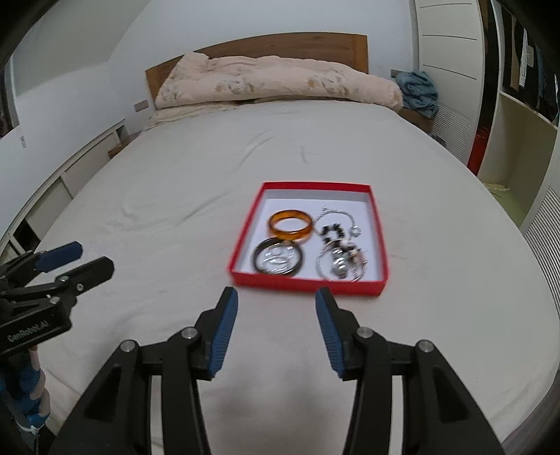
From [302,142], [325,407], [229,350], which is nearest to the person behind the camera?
[325,407]

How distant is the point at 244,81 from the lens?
104.0 centimetres

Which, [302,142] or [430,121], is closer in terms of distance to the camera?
[302,142]

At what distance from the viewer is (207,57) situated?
1166mm

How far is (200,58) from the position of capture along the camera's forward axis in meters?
1.140

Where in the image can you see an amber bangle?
(289, 226)

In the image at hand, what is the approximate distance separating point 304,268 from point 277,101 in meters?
1.207

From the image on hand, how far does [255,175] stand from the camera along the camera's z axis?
500 mm

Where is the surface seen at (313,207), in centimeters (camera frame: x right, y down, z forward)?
(6.6, -5.1, 38.8)

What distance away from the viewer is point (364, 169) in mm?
479

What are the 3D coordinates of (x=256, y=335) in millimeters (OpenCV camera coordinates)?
(-25, 122, 242)

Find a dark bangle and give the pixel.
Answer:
(277, 260)

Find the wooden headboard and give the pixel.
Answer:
(266,45)

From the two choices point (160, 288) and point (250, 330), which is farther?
point (160, 288)

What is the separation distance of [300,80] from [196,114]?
2.270 ft

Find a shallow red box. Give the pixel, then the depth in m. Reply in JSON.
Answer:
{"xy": [308, 281], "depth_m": 0.251}

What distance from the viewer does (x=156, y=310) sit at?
27.5 centimetres

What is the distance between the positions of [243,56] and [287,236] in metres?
1.558

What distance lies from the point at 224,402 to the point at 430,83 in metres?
1.927

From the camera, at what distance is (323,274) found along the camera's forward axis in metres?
0.290

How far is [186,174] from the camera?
0.562 meters
